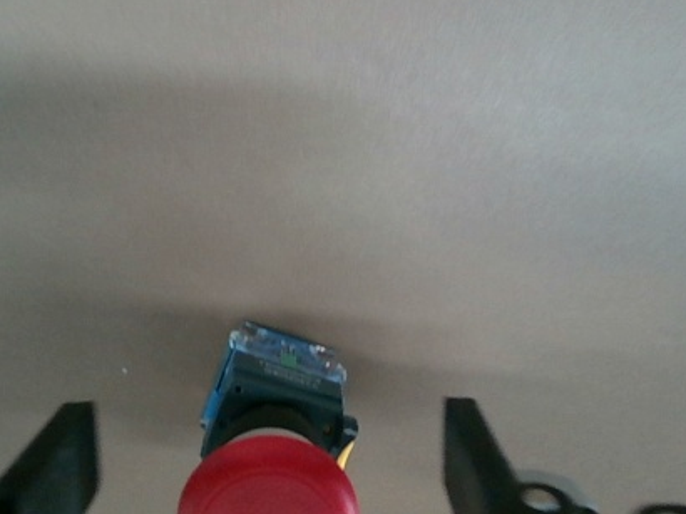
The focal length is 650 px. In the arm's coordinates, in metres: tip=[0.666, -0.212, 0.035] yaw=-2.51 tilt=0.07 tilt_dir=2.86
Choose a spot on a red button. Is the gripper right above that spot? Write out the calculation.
Red button: pixel (270, 509)
Spot straight below the gripper: (272, 420)
Gap right in the picture: about 0.001 m
Gap up in the picture: about -0.001 m
Picture right, in the arm's axes = (cos(yaw), sin(yaw)) = (cos(-2.51), sin(-2.51)) = (-0.807, -0.590)
Picture up, in the arm's axes = (-sin(yaw), cos(yaw)) = (0.590, -0.807)
Move = gap right * picture right + gap up * picture up = 0.001 * (-0.807, -0.590) + (-0.001) * (0.590, -0.807) = (-0.001, 0.000) m
Goal = tip + move = (0.666, -0.212) + (-0.001, 0.000) = (0.665, -0.212) m
Length of the move = sqrt((-0.001)^2 + 0.000^2) = 0.001 m
Lined up (within 0.02 m)? 0.001 < 0.02, so yes
